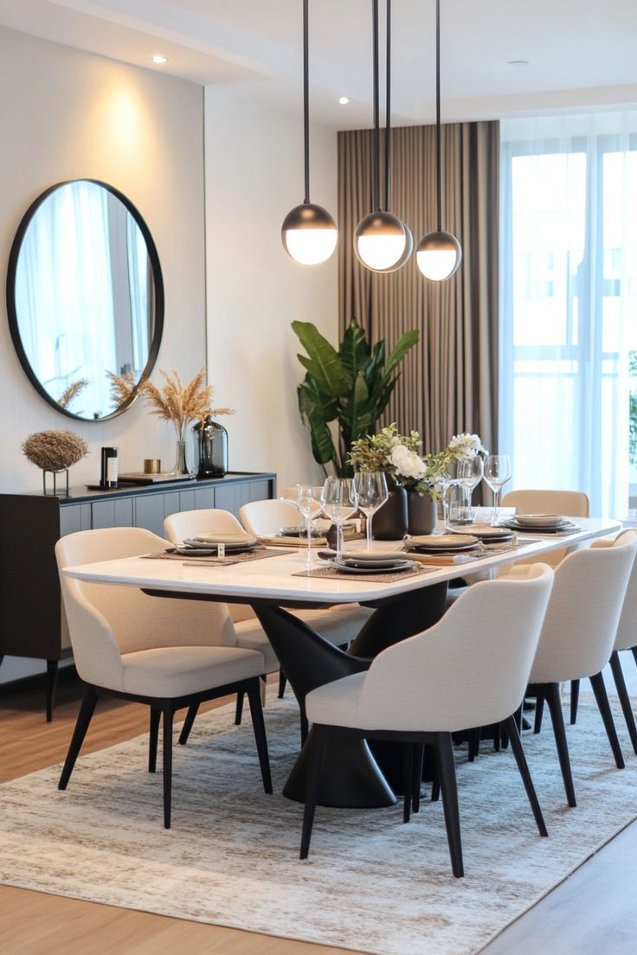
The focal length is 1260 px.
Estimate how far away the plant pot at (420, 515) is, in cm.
414.5
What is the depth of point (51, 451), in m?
5.008
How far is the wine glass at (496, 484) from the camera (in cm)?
453.5
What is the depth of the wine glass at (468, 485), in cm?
432.8
